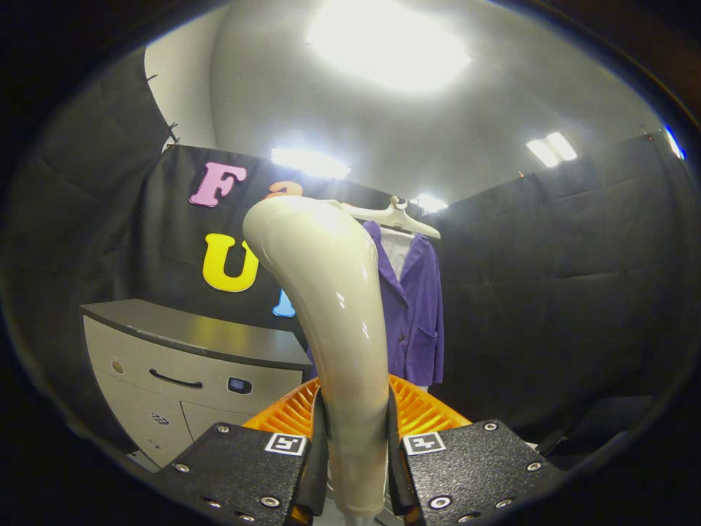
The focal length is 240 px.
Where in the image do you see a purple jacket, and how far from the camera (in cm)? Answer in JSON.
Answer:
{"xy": [418, 310], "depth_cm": 70.0}

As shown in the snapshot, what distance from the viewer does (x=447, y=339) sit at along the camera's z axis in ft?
3.598

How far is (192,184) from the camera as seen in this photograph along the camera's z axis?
0.996 metres

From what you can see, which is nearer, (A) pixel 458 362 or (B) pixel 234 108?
(A) pixel 458 362

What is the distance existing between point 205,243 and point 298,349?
83.1 cm

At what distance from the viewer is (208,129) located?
176.4cm

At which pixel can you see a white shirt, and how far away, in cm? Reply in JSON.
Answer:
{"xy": [397, 251], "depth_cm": 75.7}

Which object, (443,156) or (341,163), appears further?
(341,163)

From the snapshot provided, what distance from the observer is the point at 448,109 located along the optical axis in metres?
1.676

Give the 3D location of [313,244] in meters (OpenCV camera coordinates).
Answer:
(-0.016, -0.009, 0.101)

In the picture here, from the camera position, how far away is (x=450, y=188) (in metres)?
3.248

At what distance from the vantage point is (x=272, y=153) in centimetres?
272.7

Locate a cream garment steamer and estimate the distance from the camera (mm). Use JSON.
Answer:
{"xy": [331, 306], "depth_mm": 99}

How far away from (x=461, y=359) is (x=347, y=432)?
112.1 cm

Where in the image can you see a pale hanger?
(393,217)

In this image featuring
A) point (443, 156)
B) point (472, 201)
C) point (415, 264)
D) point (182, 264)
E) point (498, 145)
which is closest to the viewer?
point (415, 264)

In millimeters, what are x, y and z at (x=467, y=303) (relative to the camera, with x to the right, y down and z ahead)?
(582, 227, 1074)

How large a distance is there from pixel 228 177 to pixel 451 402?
175.2 centimetres

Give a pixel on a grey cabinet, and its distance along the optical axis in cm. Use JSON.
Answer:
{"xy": [188, 365], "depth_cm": 32.8}

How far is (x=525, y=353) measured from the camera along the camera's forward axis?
2.270ft

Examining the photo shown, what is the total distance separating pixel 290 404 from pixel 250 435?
37 mm

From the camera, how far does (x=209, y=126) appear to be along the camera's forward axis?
1.733 m
